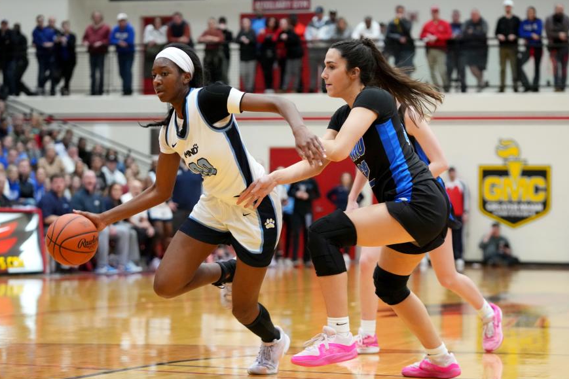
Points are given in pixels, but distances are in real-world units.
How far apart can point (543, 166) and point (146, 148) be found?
371 inches

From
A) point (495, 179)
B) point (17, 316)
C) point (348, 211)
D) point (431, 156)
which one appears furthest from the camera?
point (495, 179)

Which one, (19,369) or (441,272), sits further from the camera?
(441,272)

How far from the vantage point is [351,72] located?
16.0 feet

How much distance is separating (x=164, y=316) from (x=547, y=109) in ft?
42.1

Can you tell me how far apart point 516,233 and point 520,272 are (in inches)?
105

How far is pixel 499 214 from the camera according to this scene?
18998 mm

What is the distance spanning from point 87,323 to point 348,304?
10.3 feet

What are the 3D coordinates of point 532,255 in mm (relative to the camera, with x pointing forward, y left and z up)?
(18912, -5488, -1466)

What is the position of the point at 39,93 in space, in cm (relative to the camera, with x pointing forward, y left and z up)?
(2082, 597, 235)

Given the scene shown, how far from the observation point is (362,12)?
75.4 feet

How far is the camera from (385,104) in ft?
15.3

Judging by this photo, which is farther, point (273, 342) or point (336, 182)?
point (336, 182)

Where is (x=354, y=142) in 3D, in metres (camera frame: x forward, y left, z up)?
(4.51, -0.37, 0.25)

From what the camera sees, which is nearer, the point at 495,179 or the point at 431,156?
the point at 431,156

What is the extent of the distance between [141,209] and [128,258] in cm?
967

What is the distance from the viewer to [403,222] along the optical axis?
459 cm

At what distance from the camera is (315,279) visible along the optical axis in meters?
13.2

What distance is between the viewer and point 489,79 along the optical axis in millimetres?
18805

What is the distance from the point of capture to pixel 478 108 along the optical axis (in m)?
18.9

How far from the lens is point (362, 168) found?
16.1 feet

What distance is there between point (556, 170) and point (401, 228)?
1521cm

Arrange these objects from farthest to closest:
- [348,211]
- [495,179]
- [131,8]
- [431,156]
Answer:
1. [131,8]
2. [495,179]
3. [431,156]
4. [348,211]
